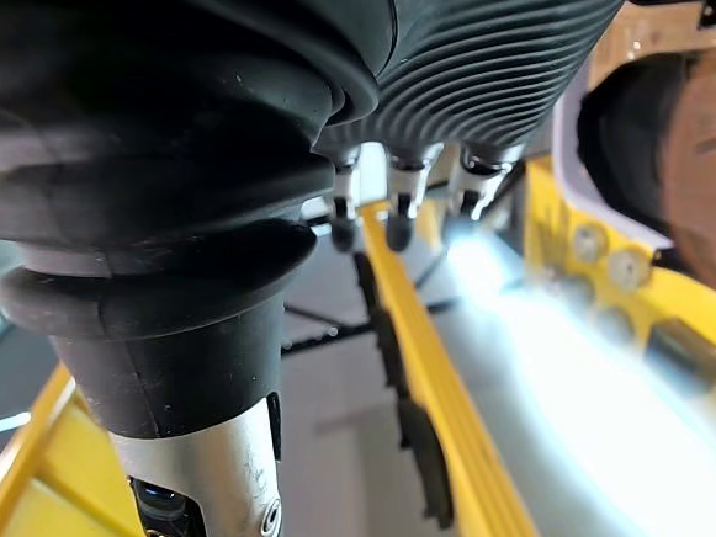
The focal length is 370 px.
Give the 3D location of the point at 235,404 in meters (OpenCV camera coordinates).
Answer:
(-0.024, 0.026, 0.070)

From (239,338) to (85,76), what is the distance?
42 millimetres

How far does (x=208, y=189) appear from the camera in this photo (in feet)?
0.164

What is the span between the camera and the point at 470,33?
3.25 inches

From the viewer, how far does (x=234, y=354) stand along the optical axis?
0.066 metres

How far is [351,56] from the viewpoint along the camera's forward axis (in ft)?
0.211

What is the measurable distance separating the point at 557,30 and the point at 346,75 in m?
0.053

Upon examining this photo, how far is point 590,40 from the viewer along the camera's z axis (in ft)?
0.296

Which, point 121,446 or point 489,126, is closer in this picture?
point 121,446

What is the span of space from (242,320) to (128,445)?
0.034 meters

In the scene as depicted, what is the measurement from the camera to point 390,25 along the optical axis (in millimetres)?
68

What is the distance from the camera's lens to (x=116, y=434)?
6.8 cm

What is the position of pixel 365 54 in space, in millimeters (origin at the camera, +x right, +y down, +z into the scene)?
(1, -38, 68)

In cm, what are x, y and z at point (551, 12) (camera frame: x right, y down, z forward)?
(4.1, -5.4, 8.2)

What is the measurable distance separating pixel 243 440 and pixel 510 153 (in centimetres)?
12.2

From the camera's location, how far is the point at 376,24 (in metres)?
0.065

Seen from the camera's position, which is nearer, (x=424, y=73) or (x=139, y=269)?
(x=139, y=269)

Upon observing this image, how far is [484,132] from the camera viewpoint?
0.396 feet

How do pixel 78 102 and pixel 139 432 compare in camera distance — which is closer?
pixel 78 102

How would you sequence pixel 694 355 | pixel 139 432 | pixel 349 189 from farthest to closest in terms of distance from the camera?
1. pixel 694 355
2. pixel 349 189
3. pixel 139 432

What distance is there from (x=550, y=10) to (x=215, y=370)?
99mm

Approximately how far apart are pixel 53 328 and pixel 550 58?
4.53 inches

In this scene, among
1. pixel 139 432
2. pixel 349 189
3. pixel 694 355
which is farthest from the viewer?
pixel 694 355
